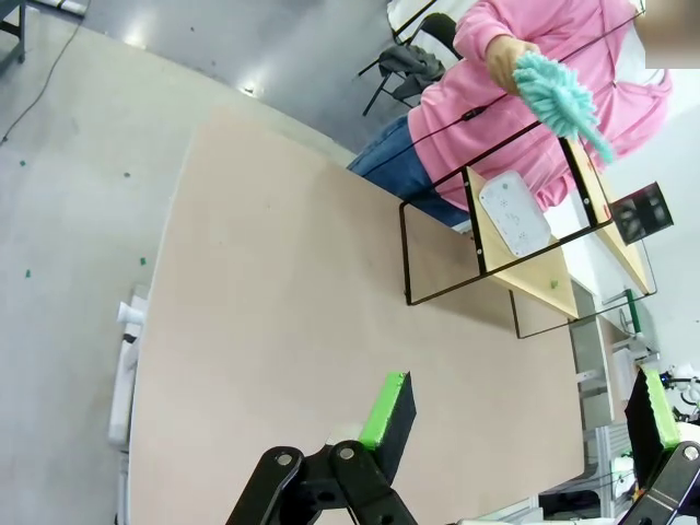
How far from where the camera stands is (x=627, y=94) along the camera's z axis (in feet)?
2.20

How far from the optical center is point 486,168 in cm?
85.3

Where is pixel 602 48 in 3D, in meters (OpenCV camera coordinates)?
(0.515, -0.494, 0.616)

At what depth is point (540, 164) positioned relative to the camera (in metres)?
0.82

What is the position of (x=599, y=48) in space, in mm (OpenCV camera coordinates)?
(510, -494, 617)

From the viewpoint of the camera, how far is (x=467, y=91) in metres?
0.78

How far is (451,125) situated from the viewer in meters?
0.83

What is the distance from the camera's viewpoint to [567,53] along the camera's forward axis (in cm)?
64.0

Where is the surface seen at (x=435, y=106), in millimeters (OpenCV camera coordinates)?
(178, -404, 832)

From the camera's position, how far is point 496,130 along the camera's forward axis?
799 mm

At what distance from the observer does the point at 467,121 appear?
81.2 cm

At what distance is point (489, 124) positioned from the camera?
2.604ft
